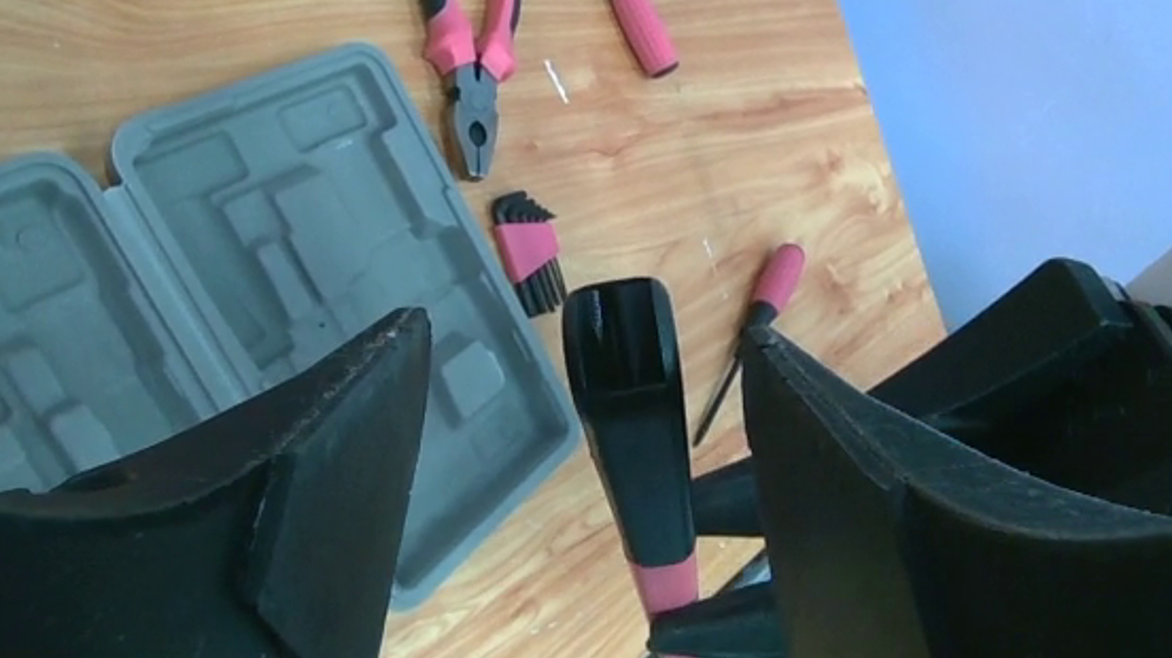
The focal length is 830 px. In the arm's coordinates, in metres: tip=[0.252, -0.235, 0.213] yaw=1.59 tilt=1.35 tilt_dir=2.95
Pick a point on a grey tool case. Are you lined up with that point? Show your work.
Grey tool case: at (79, 319)
Going straight down, the gripper lands at: (582, 335)
Gap right in the picture ~ -0.046 m
Gap up in the picture ~ 0.032 m
Picture right, in the arm's axes = (cos(yaw), sin(yaw)) = (cos(1.59), sin(1.59)) = (-0.019, 1.000)
Picture up, in the arm's axes = (-sin(yaw), cos(yaw)) = (-1.000, -0.019)
Move = gap right * picture right + gap up * picture up = -0.046 * (-0.019, 1.000) + 0.032 * (-1.000, -0.019) = (-0.031, -0.047) m
New position = tip + move = (0.252, -0.235) + (-0.031, -0.047) = (0.221, -0.282) m
Distance to move = sqrt((-0.031)**2 + (-0.047)**2) = 0.056 m
Lined up (within 0.02 m)? 0.056 >= 0.02, so no
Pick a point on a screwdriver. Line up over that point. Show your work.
Screwdriver: at (646, 35)
Going straight down, the gripper lands at: (582, 335)
Gap right in the picture ~ 0.203 m
Gap up in the picture ~ 0.260 m
Picture right, in the arm's axes = (cos(yaw), sin(yaw)) = (cos(1.59), sin(1.59)) = (-0.019, 1.000)
Picture up, in the arm's axes = (-sin(yaw), cos(yaw)) = (-1.000, -0.019)
Move = gap right * picture right + gap up * picture up = 0.203 * (-0.019, 1.000) + 0.260 * (-1.000, -0.019) = (-0.264, 0.198) m
New position = tip + move = (0.252, -0.235) + (-0.264, 0.198) = (-0.012, -0.037) m
Distance to move = sqrt((-0.264)**2 + 0.198**2) = 0.330 m
Lined up already (within 0.02 m)? 0.330 >= 0.02, so no
